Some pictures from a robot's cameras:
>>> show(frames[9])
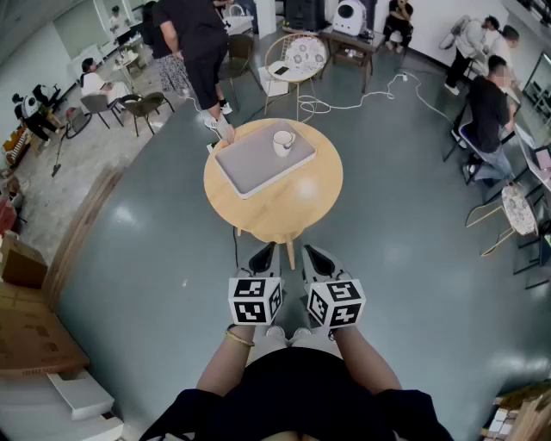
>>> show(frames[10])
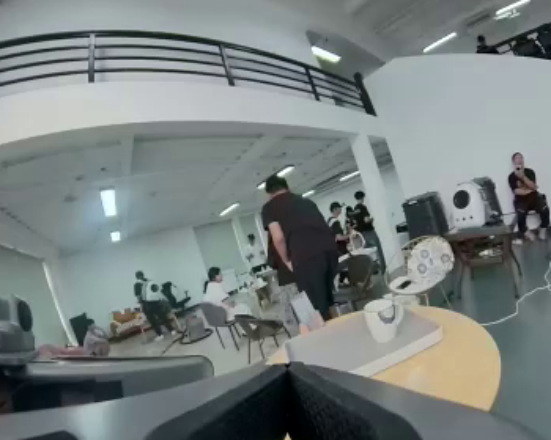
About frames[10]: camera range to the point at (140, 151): 2.7 m
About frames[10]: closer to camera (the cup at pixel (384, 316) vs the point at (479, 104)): The cup at pixel (384, 316)
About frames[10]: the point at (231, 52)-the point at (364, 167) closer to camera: The point at (231, 52)
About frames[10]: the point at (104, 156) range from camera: 2.4 m
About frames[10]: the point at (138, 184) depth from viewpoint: 3.4 m
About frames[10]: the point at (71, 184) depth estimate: 2.6 m
